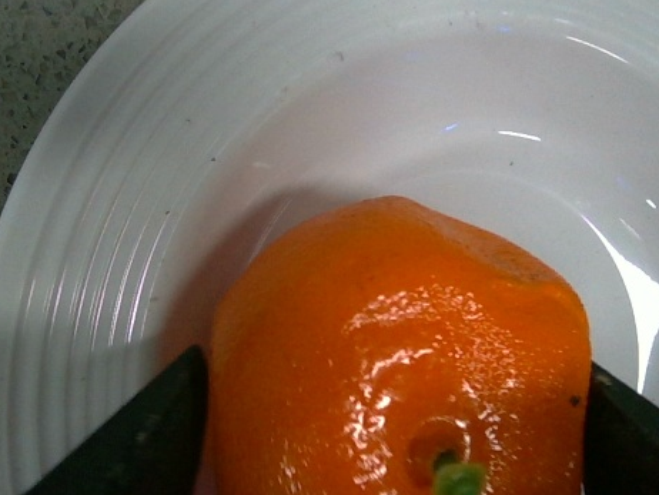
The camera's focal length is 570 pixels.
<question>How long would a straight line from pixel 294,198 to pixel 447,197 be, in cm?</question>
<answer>4.2 centimeters</answer>
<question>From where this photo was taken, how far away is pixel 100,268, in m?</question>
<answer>0.107 meters</answer>
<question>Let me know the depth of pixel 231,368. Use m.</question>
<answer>0.086 meters</answer>
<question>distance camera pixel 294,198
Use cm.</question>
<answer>13.1 centimeters</answer>
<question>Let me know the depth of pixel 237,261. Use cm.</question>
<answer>12.4 centimeters</answer>
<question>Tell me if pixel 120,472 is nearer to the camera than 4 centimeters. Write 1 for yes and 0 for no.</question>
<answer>0</answer>
